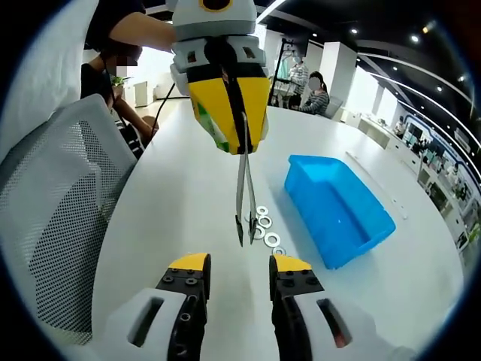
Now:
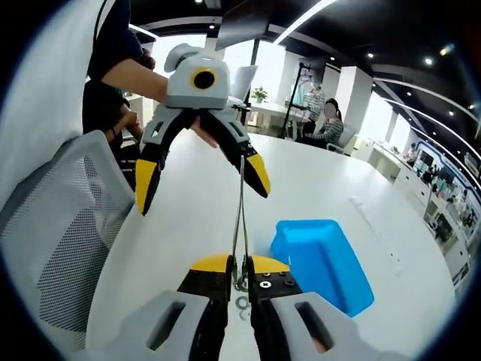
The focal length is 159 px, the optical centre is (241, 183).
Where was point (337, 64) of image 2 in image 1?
[320, 40]
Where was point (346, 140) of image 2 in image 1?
[332, 111]
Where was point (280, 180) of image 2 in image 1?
[278, 136]
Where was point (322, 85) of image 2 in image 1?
[304, 59]
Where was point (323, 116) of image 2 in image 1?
[308, 89]
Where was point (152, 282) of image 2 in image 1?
[165, 236]
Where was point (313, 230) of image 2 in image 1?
[322, 169]
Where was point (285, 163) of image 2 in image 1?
[280, 124]
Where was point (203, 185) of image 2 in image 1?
[205, 142]
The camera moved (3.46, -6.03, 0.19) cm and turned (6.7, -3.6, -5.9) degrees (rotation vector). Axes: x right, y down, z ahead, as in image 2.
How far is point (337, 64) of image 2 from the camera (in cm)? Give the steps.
Same point in image 1: (320, 40)
Lens distortion: too large to triangulate
Depth by eye: about 285.8 cm
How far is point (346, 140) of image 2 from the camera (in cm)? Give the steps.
Same point in image 1: (332, 111)
Lens distortion: too large to triangulate
Depth by eye: about 181.3 cm
